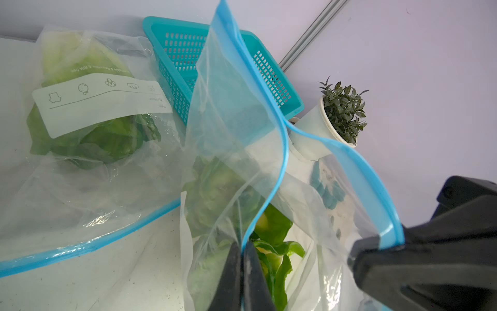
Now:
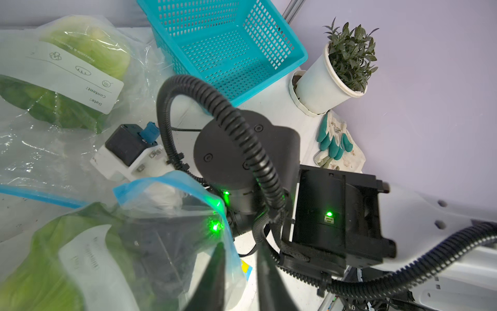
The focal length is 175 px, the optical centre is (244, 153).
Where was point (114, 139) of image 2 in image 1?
moved
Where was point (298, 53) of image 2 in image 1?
[295, 102]
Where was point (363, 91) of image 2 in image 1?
[354, 143]
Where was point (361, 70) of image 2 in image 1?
[353, 124]
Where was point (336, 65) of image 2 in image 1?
[331, 117]
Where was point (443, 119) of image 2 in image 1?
[426, 176]
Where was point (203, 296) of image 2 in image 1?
on the gripper
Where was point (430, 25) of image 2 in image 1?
[408, 93]
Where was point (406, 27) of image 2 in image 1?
[388, 93]
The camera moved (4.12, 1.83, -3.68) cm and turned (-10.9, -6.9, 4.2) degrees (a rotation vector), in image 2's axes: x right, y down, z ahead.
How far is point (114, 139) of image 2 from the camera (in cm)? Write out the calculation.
Same point in image 1: it moved, so can't triangulate
Depth ≈ 16.4 cm
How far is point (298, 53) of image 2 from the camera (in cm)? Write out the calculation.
Same point in image 1: (295, 102)
Lens distortion: small, but non-square pixels can throw off triangulation
Depth ≈ 48.7 cm
